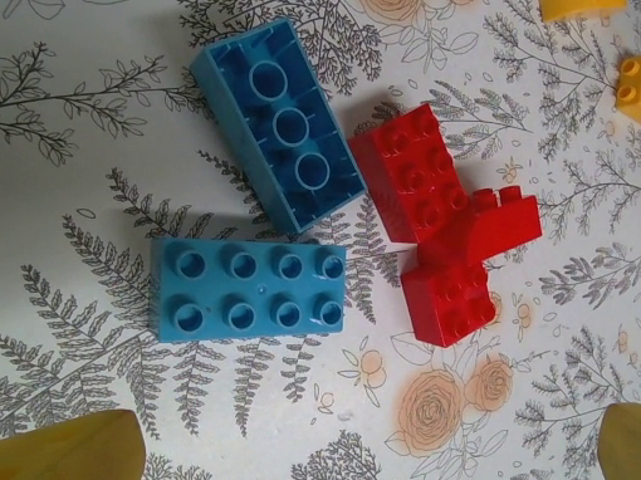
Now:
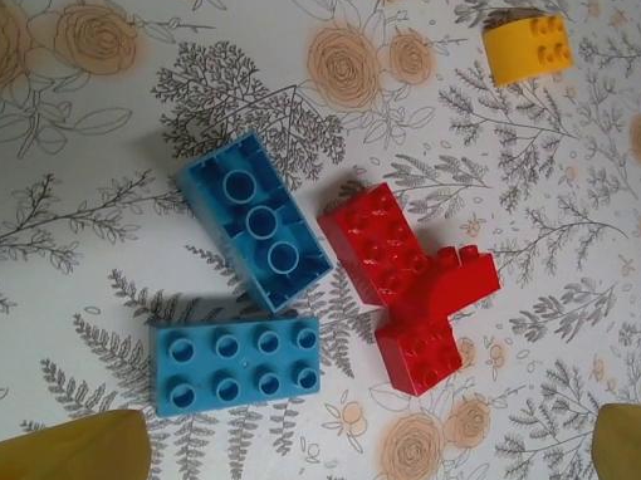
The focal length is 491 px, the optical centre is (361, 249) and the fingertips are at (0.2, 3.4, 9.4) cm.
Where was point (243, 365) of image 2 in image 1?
[259, 291]
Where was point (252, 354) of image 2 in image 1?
[270, 279]
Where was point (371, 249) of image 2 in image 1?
[408, 177]
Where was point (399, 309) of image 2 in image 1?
[429, 251]
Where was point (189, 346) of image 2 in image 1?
[199, 260]
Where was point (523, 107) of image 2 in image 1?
[569, 49]
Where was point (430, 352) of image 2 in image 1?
[463, 299]
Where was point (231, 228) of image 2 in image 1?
[255, 130]
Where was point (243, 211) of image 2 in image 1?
[269, 113]
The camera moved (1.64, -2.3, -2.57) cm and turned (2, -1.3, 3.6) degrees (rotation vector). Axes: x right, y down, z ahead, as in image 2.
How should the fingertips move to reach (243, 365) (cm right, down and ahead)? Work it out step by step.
Match in image 1: (259, 291)
Lens distortion: small
With the camera's turn undone = (259, 291) rotated by (-2, 1.3, -3.6) degrees = (274, 314)
Shift in y = 314 - 365 = -51 px
Pixels from centre = 314 - 249 = 65 px
Depth = (focal length × move down - pixels from centre × move ahead) / shift = (491 × (-2.3) - 65 × (-2.57)) / (-51) = (-1129.3 - (-167.05)) / (-51) = -962.25 / (-51) = 18.9 cm
Right of the camera = (x - centre x) × depth / focal length = (243 - 361) × 18.9 / 491 = -4.5 cm
Down from the camera = (y - centre y) × depth / focal length = (365 - 249) × 18.9 / 491 = 4.5 cm
Offset = (right, down, depth) - fingertips = (-4.5, 4.5, 18.9) - (0.2, 3.4, 9.4) = (-4.7, 1.1, 9.5) cm
Between the fingers? no
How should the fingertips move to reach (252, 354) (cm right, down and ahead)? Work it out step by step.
Match in image 1: (270, 279)
Lens distortion: small
With the camera's turn undone = (270, 279) rotated by (-2, 1.3, -3.6) degrees = (284, 301)
Shift in y = 301 - 354 = -53 px
Pixels from centre = 301 - 249 = 52 px
Depth = (focal length × move down - pixels from centre × move ahead) / shift = (491 × (-2.3) - 52 × (-2.57)) / (-53) = (-1129.3 - (-133.64)) / (-53) = -995.66 / (-53) = 18.8 cm
Right of the camera = (x - centre x) × depth / focal length = (252 - 361) × 18.8 / 491 = -4.2 cm
Down from the camera = (y - centre y) × depth / focal length = (354 - 249) × 18.8 / 491 = 4.0 cm
Offset = (right, down, depth) - fingertips = (-4.2, 4.0, 18.8) - (0.2, 3.4, 9.4) = (-4.4, 0.6, 9.4) cm
Between the fingers? no
